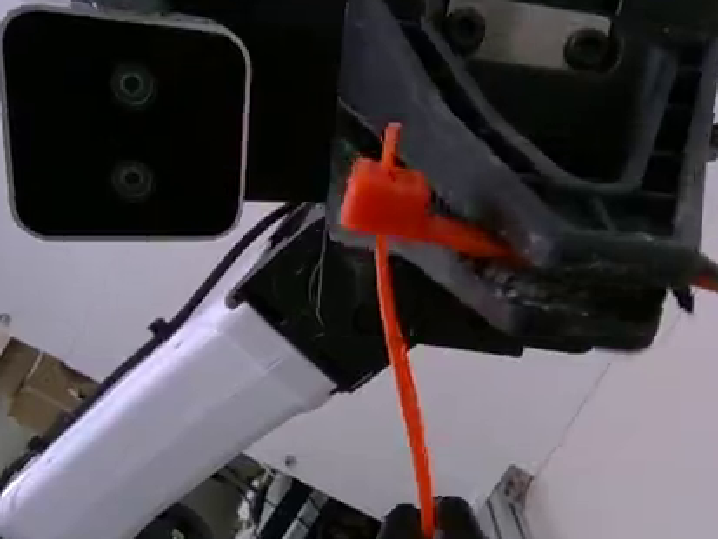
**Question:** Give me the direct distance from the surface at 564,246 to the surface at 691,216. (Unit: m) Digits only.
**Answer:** 0.019

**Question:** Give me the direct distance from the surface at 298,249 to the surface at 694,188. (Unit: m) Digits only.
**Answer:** 0.171

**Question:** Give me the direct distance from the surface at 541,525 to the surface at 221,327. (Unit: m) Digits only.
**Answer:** 0.681

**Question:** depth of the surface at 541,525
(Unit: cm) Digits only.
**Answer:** 80.9

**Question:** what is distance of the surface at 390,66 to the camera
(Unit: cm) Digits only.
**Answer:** 10.1

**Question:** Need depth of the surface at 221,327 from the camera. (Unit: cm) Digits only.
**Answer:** 25.8

